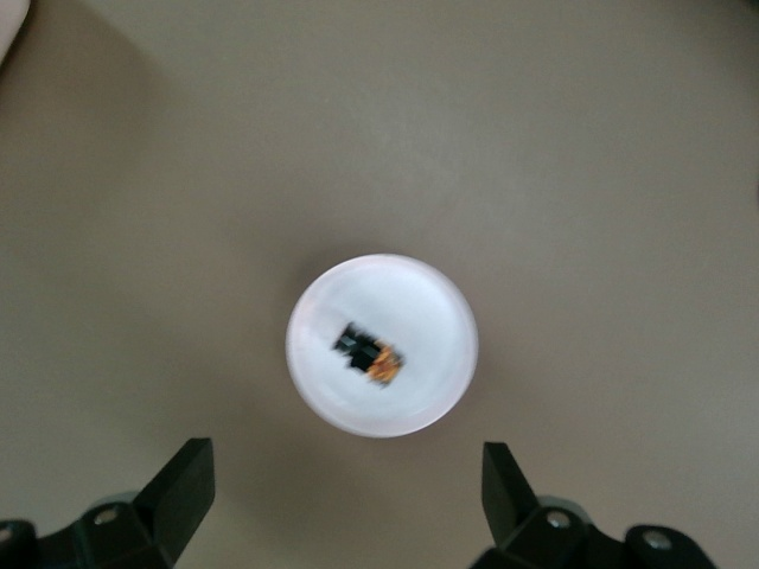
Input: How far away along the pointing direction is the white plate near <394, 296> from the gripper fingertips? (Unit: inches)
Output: 11.6
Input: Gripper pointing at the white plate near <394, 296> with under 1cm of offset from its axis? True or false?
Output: false
